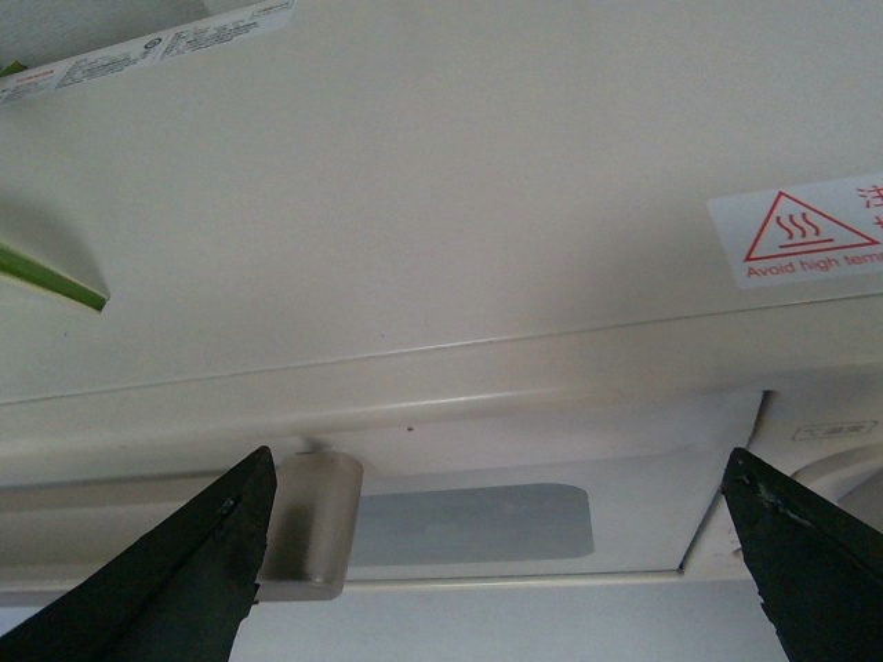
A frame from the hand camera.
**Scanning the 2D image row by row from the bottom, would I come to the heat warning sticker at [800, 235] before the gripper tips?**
No.

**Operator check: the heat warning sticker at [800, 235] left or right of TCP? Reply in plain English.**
Should be right.

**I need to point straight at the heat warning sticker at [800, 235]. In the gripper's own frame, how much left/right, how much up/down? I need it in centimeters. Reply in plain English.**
The gripper should go 5.4 centimeters right and 3.8 centimeters up.

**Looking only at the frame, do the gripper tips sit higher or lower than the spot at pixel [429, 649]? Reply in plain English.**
In the frame, the gripper tips appear higher than the spot at pixel [429, 649].

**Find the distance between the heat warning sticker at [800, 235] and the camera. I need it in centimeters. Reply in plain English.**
About 9.4 centimeters.

